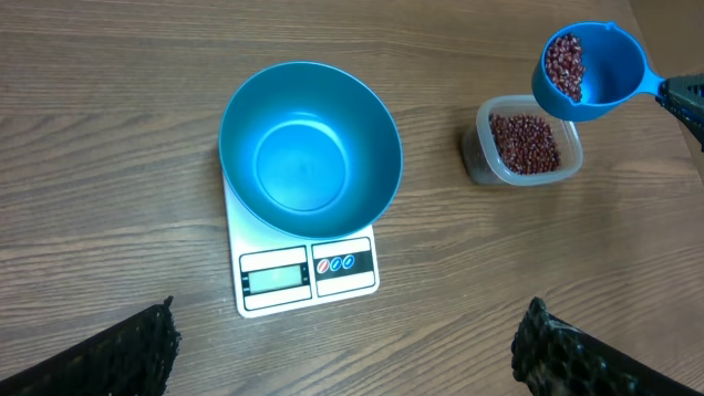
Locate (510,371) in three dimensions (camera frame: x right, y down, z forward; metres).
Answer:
(0.199, 0.217, 0.446)

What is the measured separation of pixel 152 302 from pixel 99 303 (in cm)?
4.2

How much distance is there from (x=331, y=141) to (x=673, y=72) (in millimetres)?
775

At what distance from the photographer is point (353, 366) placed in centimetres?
38.1

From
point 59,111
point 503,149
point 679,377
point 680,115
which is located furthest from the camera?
point 679,377

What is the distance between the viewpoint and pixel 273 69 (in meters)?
0.32

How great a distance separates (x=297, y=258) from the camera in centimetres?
36.9

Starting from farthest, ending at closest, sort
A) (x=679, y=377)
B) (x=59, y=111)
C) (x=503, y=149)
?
(x=679, y=377), (x=503, y=149), (x=59, y=111)

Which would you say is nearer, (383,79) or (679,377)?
(383,79)

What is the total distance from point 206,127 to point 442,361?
376mm

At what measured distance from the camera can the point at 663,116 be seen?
709 mm

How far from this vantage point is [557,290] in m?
0.51

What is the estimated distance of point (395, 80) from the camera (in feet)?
1.63

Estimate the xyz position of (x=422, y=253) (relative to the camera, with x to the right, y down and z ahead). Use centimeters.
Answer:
(8.7, 6.9, 44.3)

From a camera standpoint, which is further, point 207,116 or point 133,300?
point 207,116

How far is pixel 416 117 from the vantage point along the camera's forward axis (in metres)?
0.49

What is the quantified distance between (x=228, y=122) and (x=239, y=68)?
0.489 feet

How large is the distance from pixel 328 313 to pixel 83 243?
241 mm

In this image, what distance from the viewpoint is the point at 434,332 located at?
16.67 inches

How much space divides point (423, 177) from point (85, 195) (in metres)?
0.37

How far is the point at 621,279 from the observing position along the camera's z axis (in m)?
0.56

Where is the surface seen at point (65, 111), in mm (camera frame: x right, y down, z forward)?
(-278, -84, 346)

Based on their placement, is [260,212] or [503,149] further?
[503,149]
